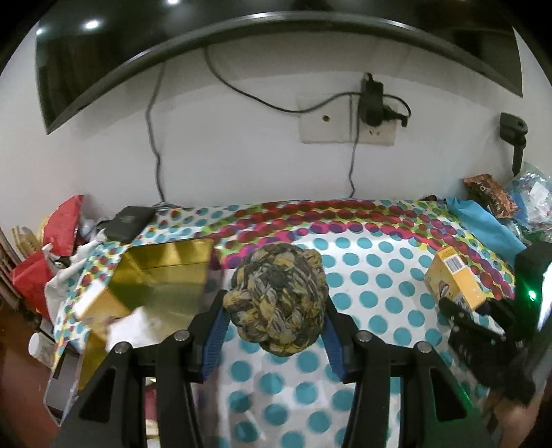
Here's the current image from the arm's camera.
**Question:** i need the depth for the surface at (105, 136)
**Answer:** 32.2 cm

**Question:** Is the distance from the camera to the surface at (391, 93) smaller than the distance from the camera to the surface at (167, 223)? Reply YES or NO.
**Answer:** YES

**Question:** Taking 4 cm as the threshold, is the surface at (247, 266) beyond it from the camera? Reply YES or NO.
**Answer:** YES

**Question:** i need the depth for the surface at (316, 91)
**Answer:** 27.2 cm

